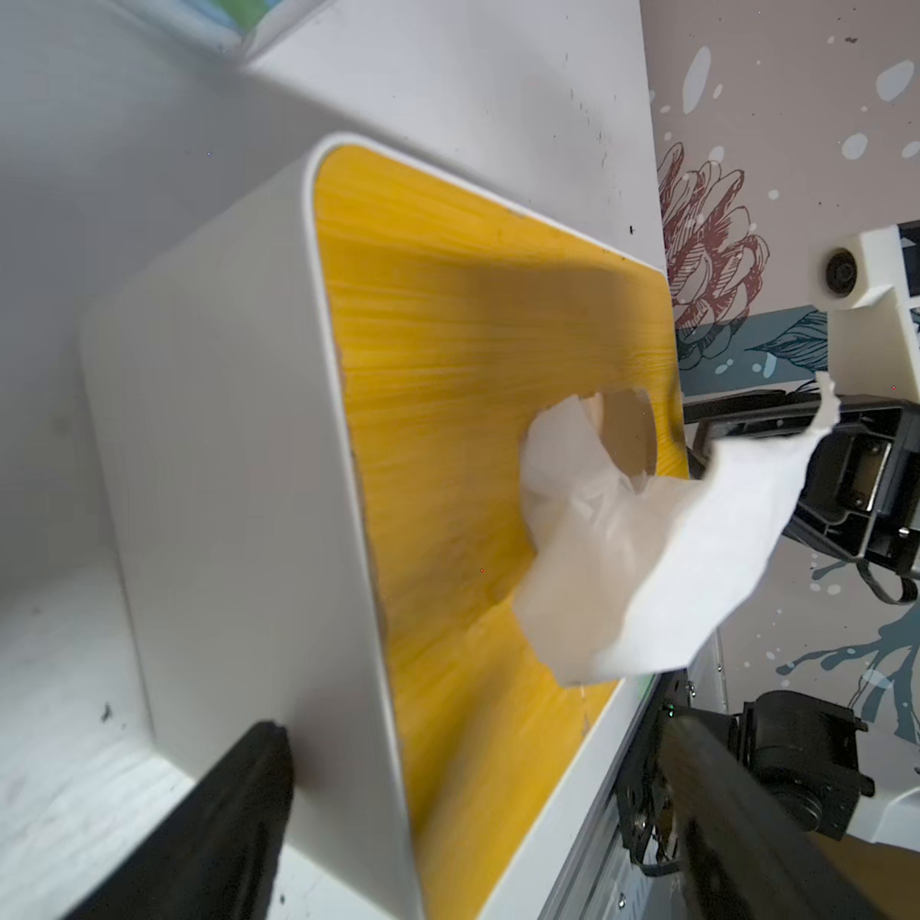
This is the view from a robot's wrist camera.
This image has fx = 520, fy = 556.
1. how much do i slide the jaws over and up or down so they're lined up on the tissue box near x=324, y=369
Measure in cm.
Correction is 2.3 centimeters left and 6.4 centimeters up.
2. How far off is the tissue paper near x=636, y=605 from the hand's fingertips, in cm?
Around 3.7 centimeters to the tissue paper.
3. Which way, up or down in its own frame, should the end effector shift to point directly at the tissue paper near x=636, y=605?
It's up in the gripper's frame.
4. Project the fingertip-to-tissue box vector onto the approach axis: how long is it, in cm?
Approx. 1.0 centimeters.
